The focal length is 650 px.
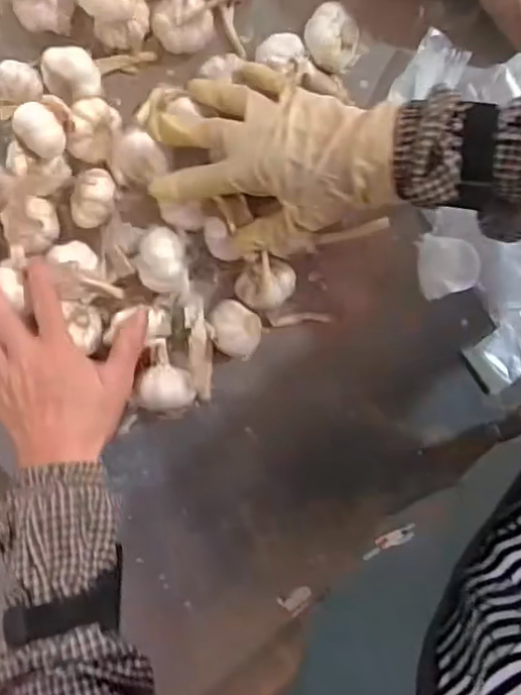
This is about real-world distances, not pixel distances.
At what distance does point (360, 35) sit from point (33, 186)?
28.7 cm

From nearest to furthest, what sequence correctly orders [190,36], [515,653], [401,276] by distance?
1. [515,653]
2. [190,36]
3. [401,276]

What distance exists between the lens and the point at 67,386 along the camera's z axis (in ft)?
1.579

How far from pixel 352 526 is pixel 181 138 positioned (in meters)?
0.352

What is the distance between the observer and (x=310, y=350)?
55.5 centimetres

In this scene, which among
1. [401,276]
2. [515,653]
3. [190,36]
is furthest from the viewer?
[401,276]

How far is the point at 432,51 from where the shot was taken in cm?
49.2

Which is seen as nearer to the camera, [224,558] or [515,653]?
[515,653]

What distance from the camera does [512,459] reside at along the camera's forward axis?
0.331 metres

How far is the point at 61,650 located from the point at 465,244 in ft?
1.310

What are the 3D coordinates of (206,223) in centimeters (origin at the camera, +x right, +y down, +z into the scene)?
(-4.2, -9.7, 49.9)

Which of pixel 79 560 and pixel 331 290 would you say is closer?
pixel 79 560

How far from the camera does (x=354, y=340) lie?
1.809ft

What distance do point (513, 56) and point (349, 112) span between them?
17.2 centimetres

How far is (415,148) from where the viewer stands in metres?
0.390

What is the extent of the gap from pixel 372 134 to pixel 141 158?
181 mm

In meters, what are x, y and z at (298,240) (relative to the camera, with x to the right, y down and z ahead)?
(0.031, -0.087, 0.520)

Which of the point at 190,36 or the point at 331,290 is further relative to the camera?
the point at 331,290

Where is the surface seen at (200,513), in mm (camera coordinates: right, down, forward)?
(-52, 141, 576)

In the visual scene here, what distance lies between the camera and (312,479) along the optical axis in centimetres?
57.8

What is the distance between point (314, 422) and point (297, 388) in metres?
0.033

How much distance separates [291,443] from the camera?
0.578 metres

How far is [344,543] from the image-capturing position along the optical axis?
57.7cm
